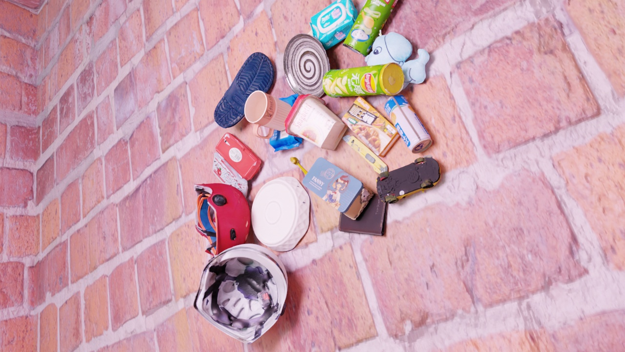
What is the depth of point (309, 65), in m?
1.20
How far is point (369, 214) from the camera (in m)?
1.04
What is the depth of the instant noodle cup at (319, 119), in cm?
113.7
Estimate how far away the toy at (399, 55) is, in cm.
104.3
